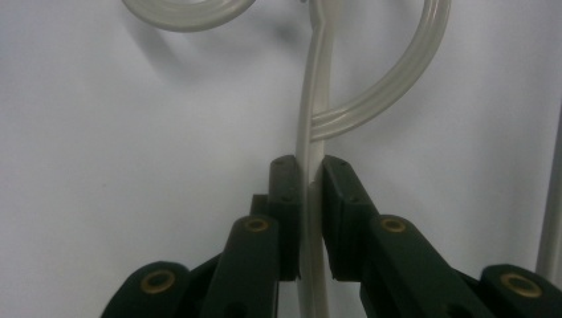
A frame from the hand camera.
Can you tell how far the thin bar at (312, 199) is from the camera in cm?
9.3
Can you tell how far the hook curl at (182, 13) is from the camera in cm?
9.8
Can you tell how far the surface at (167, 40) is from the camera in cm?
13.9
Can you tell how far the surface at (549, 137) is from the camera in cm?
12.1
Can you tell how far the surface at (379, 281) is from the camera in cm?
6.4
Can you tell how far the surface at (277, 37) is from the camera in cm?
13.6
Distance from camera to the surface at (290, 88) minus distance to the surface at (373, 298): what is it in cm?
6.4
